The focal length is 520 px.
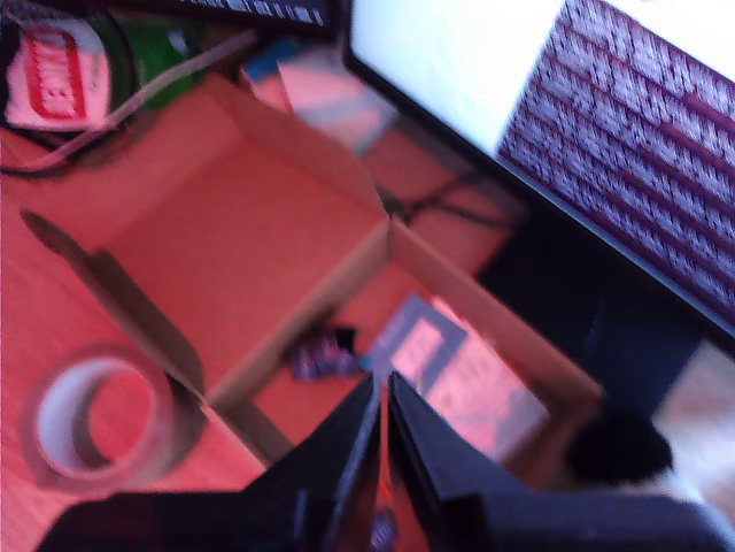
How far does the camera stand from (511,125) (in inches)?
13.00

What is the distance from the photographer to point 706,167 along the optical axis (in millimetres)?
255

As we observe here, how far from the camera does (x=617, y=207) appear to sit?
12.35 inches

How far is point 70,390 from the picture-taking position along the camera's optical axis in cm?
39.1

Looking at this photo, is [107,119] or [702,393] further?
[107,119]

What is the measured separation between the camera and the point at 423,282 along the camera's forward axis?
0.469 m

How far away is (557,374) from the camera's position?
1.320 feet

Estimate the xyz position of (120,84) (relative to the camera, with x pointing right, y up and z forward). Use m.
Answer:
(-0.249, 0.188, 0.516)

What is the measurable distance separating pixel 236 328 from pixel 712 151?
315 mm

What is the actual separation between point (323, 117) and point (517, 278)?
0.225m

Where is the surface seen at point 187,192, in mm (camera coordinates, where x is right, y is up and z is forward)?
(-176, 79, 495)

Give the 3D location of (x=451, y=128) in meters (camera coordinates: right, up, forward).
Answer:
(0.055, 0.105, 0.372)

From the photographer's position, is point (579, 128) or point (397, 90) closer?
point (579, 128)

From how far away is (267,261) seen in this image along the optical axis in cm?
42.5

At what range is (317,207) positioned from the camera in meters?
0.447

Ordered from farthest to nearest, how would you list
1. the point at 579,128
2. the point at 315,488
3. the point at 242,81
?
the point at 242,81 > the point at 579,128 > the point at 315,488

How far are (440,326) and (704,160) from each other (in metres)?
0.246

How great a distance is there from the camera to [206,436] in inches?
16.37

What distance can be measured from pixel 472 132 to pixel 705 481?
1.085 feet

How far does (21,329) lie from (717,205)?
51.0 cm

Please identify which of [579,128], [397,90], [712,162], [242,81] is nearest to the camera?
[712,162]

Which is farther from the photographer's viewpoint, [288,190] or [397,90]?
[288,190]

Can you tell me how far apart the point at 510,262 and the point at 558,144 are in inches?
6.94
